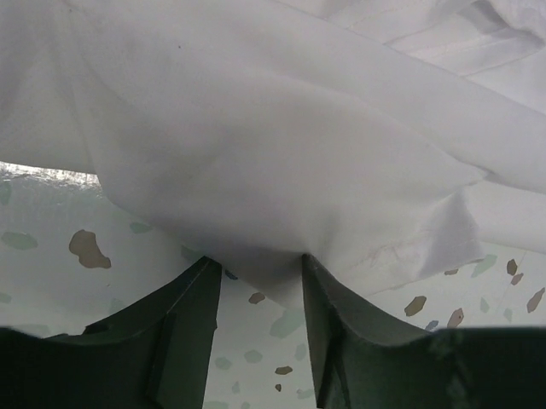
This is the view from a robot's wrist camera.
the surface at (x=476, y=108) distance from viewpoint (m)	0.164
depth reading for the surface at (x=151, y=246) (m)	0.142
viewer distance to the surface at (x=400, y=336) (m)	0.063
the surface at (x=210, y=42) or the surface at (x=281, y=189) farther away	surface at (x=281, y=189)
